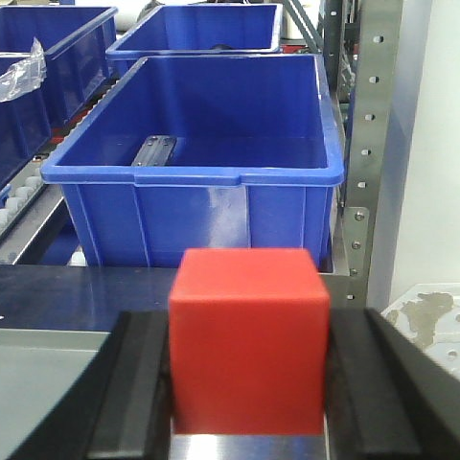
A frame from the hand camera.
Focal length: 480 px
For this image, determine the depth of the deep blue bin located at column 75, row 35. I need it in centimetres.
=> 104.7 centimetres
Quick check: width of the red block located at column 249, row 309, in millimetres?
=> 32 millimetres
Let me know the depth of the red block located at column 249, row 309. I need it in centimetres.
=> 9.4 centimetres
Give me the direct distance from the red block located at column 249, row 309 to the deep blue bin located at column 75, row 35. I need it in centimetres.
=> 110.1 centimetres
